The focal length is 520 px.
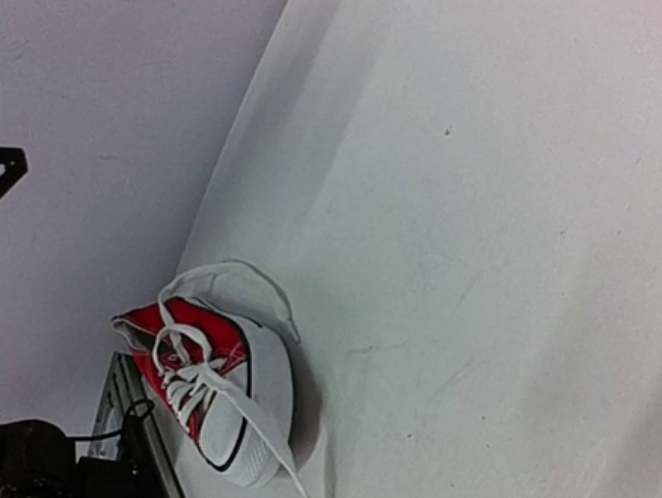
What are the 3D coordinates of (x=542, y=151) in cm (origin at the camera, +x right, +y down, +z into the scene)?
(9.0, -4.3, 20.8)

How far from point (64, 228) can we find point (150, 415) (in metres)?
0.221

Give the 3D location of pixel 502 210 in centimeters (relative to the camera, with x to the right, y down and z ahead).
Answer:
(7.4, -1.7, 21.7)

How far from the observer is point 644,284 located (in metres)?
0.155

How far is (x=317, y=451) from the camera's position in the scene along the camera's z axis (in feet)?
0.893

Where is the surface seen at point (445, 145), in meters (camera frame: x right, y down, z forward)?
(0.059, -0.054, 0.261)

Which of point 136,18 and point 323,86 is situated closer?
point 323,86

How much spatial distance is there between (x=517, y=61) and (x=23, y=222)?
494mm

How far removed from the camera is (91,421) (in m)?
0.586

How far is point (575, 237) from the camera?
183mm

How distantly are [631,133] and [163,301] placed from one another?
14.69 inches

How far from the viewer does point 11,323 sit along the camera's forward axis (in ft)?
1.665

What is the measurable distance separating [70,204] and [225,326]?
28.2cm

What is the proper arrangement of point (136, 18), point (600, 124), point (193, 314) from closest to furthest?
point (600, 124)
point (193, 314)
point (136, 18)

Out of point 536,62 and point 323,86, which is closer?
point 536,62

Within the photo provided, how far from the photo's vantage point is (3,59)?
440 mm

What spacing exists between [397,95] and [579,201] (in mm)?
155

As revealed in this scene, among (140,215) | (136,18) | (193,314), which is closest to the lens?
(193,314)

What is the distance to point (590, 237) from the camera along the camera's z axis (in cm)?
17.8

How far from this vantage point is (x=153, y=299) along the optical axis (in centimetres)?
58.2

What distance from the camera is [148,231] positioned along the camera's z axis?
1.831 ft

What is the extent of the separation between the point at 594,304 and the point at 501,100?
0.114m

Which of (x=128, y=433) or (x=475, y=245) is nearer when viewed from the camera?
(x=475, y=245)
